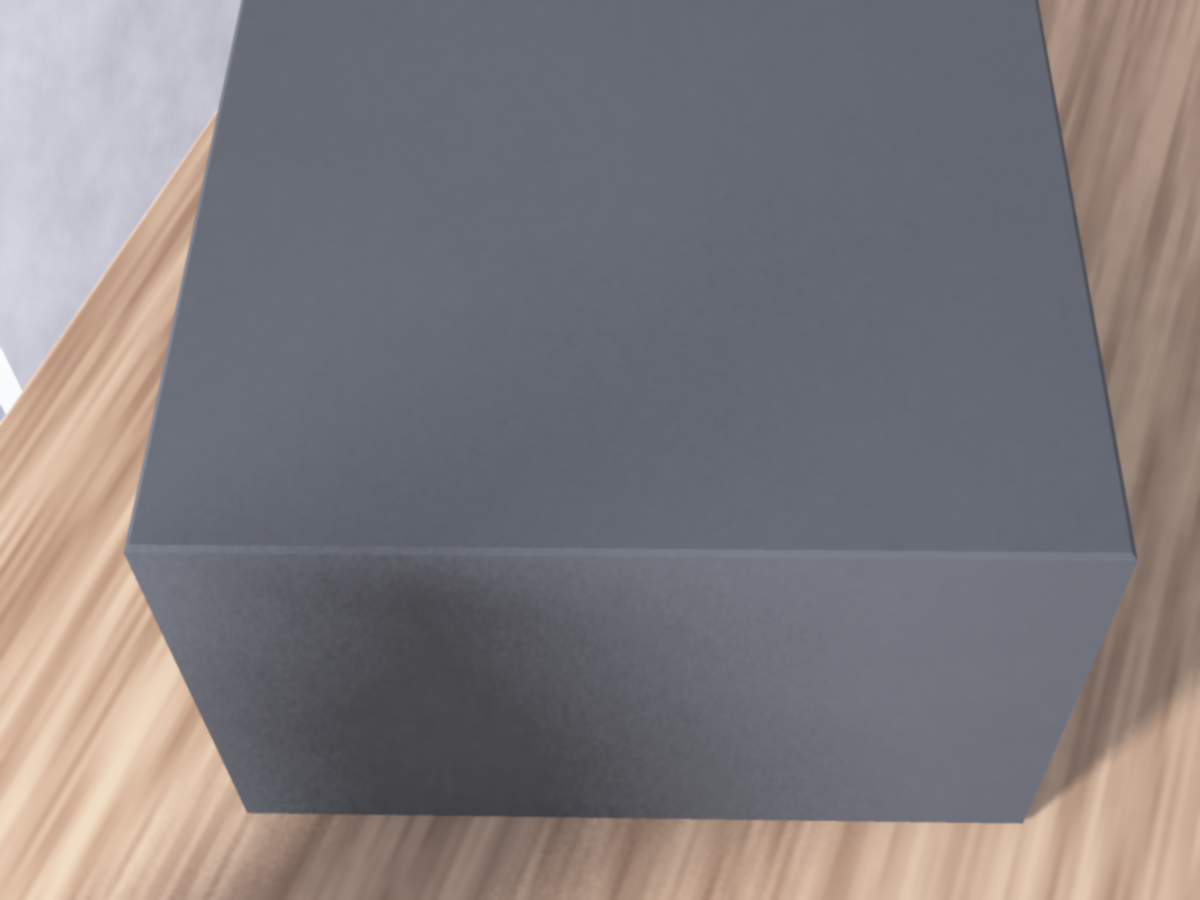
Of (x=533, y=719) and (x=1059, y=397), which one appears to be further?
(x=533, y=719)

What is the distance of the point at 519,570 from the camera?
23.4 cm

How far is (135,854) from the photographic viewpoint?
301mm

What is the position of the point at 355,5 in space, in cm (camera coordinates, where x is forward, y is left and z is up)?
(29.3, 4.1, 7.5)

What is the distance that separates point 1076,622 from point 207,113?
1420 mm

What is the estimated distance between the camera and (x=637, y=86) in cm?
28.0

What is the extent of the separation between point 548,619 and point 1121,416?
15.6 centimetres

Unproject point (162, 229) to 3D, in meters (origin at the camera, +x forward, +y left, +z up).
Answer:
(0.384, 0.097, 0.049)

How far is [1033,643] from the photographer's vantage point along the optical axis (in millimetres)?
247

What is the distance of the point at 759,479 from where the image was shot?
9.29 inches

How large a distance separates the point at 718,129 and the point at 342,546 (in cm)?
9.3

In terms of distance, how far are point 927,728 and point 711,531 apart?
6.2 centimetres

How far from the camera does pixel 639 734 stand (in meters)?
0.274

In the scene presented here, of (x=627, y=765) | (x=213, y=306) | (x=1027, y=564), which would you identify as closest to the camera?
(x=1027, y=564)

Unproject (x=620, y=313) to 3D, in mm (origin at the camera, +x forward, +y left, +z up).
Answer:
(253, -3, 20)

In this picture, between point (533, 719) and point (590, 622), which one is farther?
point (533, 719)

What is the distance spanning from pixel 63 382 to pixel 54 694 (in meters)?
0.073

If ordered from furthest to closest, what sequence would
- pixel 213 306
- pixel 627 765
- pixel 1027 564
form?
pixel 627 765 → pixel 213 306 → pixel 1027 564

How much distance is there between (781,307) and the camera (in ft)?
0.831

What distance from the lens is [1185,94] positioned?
0.400m

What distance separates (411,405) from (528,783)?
3.09 inches

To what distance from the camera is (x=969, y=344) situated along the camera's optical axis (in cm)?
24.8
